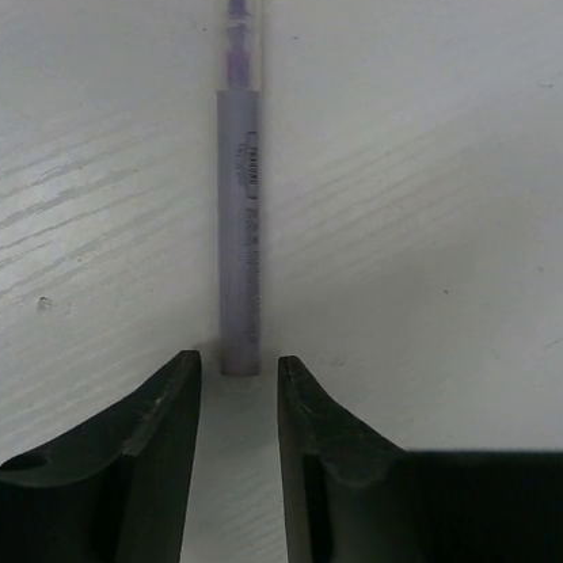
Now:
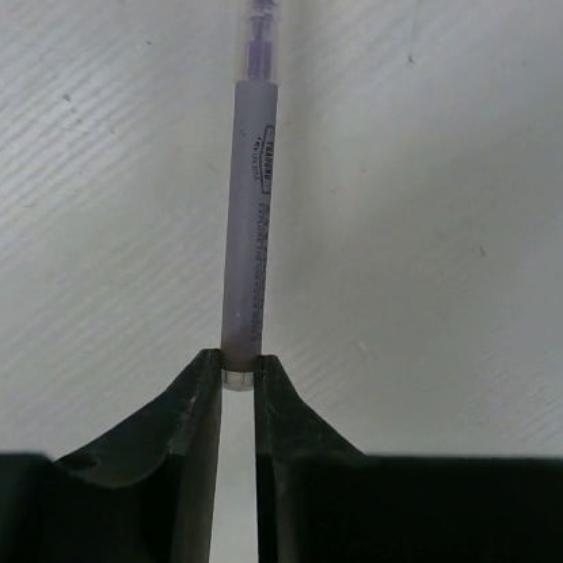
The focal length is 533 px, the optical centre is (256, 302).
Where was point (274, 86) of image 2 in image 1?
moved
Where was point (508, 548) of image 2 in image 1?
on the gripper
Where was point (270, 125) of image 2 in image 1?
moved
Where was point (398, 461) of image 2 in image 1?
on the gripper
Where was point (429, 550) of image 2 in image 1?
on the gripper
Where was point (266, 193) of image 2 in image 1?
moved
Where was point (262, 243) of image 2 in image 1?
moved
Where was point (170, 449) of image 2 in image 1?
on the gripper
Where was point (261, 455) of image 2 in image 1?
on the gripper
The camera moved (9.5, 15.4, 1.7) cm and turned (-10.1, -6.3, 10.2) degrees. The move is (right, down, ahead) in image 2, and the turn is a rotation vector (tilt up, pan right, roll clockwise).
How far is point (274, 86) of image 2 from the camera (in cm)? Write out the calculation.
Match in image 1: it moved, so can't triangulate
Estimated depth ≈ 13.8 cm
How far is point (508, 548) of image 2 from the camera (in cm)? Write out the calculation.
Match in image 1: it moves with the camera, so can't triangulate
Estimated depth ≈ 3.1 cm
